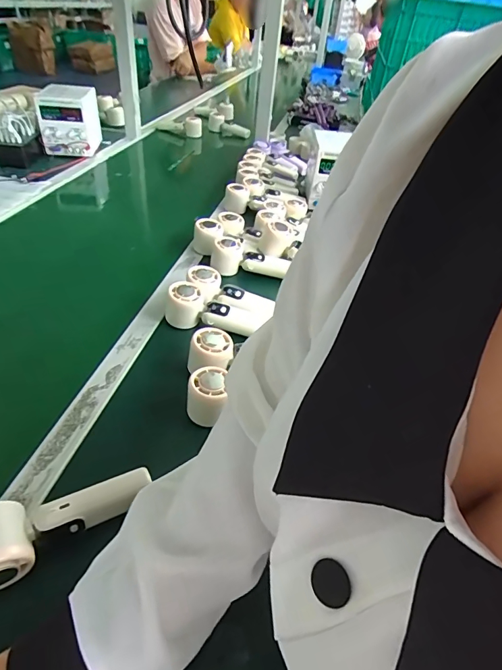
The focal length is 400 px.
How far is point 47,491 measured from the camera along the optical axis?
422 millimetres

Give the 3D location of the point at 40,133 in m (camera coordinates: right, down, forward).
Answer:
(-0.582, -0.558, 1.112)

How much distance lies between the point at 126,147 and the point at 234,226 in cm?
72.4

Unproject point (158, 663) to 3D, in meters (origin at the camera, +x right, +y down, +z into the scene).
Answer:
(-0.056, 0.197, 0.241)

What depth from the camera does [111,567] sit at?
0.284m

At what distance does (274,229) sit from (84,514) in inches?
22.24

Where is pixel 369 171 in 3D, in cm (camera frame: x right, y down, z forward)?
(5.3, -7.3, 17.8)

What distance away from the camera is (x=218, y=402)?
1.542ft

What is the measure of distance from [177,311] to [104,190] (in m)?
0.795

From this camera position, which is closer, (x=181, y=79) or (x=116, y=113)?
(x=116, y=113)

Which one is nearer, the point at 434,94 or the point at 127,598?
the point at 434,94

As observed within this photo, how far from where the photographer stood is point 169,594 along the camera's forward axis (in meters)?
0.253

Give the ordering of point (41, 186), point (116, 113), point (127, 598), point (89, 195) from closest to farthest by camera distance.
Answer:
1. point (127, 598)
2. point (41, 186)
3. point (89, 195)
4. point (116, 113)

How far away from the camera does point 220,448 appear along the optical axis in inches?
12.45

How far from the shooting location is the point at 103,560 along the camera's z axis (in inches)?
11.56

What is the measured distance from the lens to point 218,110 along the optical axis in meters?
1.565

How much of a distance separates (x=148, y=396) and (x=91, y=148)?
3.137ft

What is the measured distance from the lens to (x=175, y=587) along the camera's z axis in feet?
0.836

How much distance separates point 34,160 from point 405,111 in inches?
46.64

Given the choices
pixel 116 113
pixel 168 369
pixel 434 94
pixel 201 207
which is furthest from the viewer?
pixel 201 207

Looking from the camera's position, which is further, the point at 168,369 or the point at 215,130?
the point at 215,130

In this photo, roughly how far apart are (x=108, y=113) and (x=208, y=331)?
122.0 centimetres

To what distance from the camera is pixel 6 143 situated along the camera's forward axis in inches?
41.42
